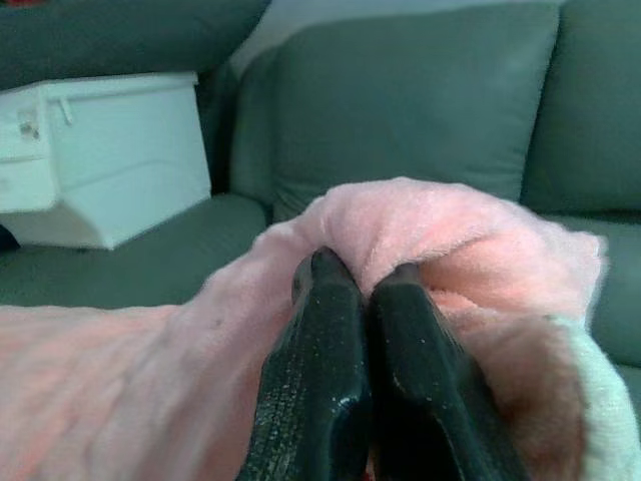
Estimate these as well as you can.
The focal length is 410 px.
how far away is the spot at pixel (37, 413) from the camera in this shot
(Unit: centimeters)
15.4 centimeters.
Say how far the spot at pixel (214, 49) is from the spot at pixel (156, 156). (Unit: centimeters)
26.9 centimeters.
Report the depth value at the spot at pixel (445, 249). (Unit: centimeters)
9.5 centimeters.
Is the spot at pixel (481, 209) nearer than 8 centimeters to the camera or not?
Nope.
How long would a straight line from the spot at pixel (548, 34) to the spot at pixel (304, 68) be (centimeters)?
45.5 centimeters.
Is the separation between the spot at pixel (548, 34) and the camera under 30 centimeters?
Nope.
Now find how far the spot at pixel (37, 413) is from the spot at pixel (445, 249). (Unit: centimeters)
16.1 centimeters.
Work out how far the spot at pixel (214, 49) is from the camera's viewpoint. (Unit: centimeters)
89.6 centimeters.
